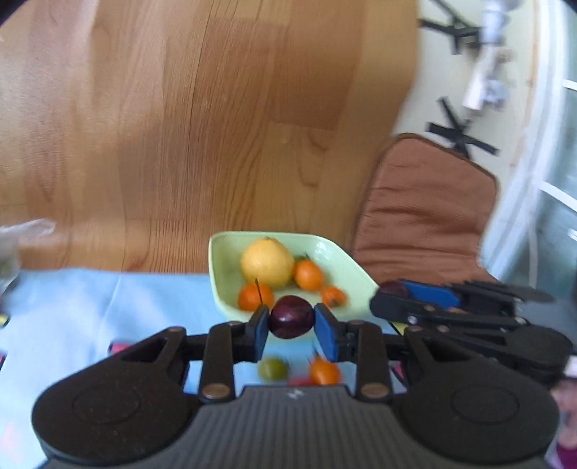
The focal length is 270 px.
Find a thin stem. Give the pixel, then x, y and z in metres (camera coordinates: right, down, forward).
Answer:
(259, 292), at (-0.036, 0.044, 0.268)

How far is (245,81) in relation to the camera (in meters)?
0.25

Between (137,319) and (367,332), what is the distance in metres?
0.23

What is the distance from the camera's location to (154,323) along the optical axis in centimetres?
23.2

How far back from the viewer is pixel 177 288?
28.8 cm

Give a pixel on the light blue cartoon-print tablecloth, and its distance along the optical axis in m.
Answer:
[89, 302], 0.225 m

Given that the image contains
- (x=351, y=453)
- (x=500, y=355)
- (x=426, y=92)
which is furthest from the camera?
(x=426, y=92)

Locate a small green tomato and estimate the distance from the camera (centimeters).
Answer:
(272, 367), 20.1 centimeters

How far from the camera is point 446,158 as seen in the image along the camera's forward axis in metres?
0.37

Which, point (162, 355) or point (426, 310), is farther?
point (426, 310)

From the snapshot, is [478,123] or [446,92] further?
[478,123]

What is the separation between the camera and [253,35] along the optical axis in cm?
21.8

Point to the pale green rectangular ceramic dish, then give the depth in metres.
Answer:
(360, 279), 0.303 metres

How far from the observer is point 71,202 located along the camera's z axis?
26.4 cm

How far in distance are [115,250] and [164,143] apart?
0.517ft

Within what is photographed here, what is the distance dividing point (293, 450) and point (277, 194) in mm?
332

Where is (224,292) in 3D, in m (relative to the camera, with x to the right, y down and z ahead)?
(-0.069, 0.043, 0.251)

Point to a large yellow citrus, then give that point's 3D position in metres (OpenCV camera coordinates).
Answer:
[267, 261], at (-0.032, 0.015, 0.298)

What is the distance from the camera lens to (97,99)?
20.8 cm

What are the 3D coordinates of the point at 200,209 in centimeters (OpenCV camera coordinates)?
(-12.4, -5.1, 33.2)

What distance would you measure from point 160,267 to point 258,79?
25.6 centimetres

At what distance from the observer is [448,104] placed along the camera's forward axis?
341 millimetres
